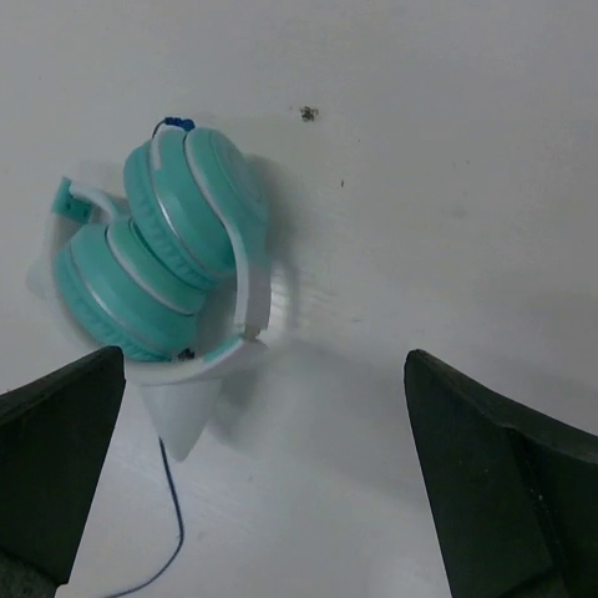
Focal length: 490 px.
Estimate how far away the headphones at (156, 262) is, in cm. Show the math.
Actual span ≈ 13.0 cm
Endpoints: (156, 130), (156, 385)
Span in pixels = 385 − 130 = 255 px
Depth = focal length × actual span ÷ span in pixels = 490 × 13.0 ÷ 255 = 25.0 cm
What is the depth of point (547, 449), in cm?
7.3
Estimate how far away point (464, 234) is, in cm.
27.9
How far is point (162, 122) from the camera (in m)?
0.299
